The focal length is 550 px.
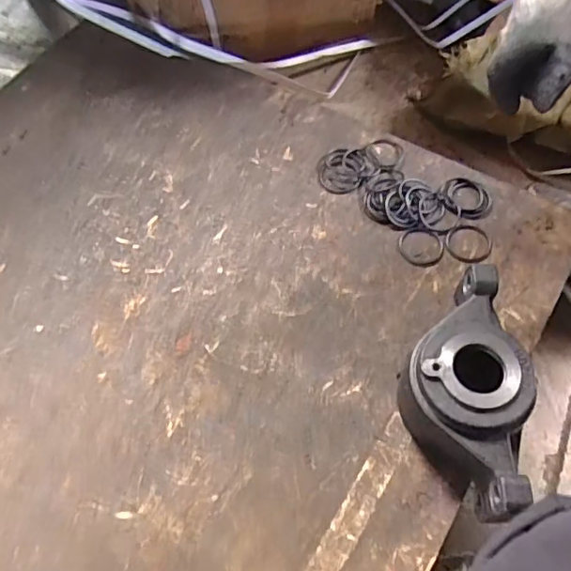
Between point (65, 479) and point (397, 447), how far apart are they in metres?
0.333

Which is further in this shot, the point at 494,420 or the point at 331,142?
the point at 331,142

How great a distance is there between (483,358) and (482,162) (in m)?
0.513

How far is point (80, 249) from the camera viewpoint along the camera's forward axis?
0.697 metres

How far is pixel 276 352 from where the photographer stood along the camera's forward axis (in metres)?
0.613

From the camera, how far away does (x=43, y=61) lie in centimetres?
87.7

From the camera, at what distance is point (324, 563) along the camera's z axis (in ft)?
1.654

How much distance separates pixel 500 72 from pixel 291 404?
369 millimetres

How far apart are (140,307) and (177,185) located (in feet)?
0.625

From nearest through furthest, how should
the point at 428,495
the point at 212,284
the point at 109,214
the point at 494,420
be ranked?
the point at 494,420 < the point at 428,495 < the point at 212,284 < the point at 109,214

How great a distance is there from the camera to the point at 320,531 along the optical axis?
0.518 metres

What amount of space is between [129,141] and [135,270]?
9.12 inches

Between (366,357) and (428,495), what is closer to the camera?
(428,495)

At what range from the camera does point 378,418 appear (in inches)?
22.43

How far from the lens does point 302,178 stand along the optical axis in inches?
29.11

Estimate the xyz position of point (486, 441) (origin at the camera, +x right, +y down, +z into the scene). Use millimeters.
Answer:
(172, 134, 474)

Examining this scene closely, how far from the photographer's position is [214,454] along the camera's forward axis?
0.556 meters

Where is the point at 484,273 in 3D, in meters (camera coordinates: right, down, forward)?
(0.198, -0.012, 0.551)

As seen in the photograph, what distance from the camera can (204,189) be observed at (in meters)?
0.740

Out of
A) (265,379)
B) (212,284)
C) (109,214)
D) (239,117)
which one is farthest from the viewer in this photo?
(239,117)

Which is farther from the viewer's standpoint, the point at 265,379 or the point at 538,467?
the point at 538,467

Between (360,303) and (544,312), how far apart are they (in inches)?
8.16

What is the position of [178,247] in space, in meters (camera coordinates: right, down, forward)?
(-0.133, -0.047, 0.690)
